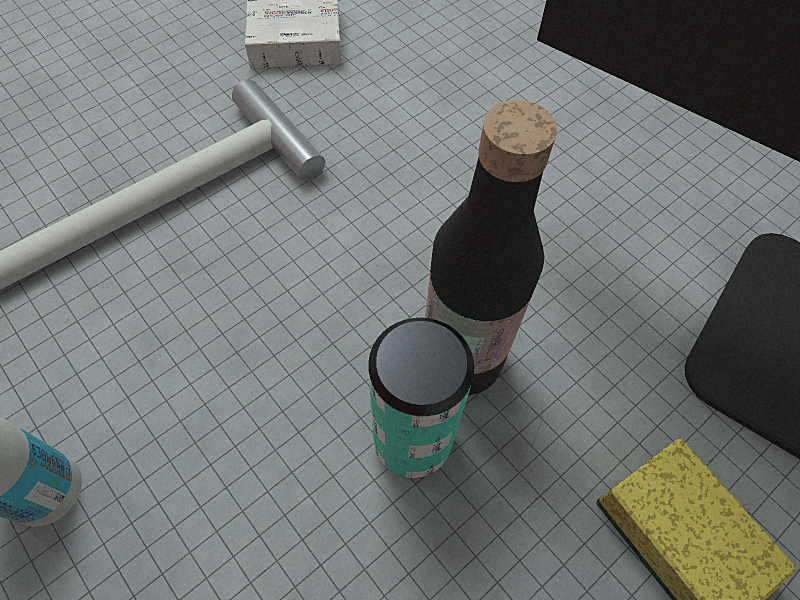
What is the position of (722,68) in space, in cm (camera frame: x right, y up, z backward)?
(17.7, 12.7, -34.6)

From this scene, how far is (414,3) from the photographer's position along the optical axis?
2.136ft

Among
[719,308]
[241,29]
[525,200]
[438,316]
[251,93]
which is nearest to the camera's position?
[525,200]

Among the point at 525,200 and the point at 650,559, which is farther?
the point at 650,559

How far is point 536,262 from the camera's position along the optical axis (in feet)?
1.055

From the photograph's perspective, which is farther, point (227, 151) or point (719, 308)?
point (227, 151)

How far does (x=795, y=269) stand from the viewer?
488mm

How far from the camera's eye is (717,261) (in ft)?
1.648

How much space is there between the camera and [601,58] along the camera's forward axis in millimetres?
386

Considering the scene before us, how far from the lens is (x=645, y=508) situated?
1.225ft

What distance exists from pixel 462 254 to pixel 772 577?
0.847 feet

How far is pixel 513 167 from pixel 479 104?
13.82 inches

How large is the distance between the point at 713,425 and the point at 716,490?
0.069 m

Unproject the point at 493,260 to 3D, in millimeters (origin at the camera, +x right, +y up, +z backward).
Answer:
(46, 19, -306)

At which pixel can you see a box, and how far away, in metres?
[292, 33], 0.584 metres

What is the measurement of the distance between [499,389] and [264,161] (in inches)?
11.05

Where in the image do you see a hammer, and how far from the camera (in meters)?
(169, 184), 0.503 meters

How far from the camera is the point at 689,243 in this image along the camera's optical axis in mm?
510

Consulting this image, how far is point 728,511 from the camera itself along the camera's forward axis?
37.3cm
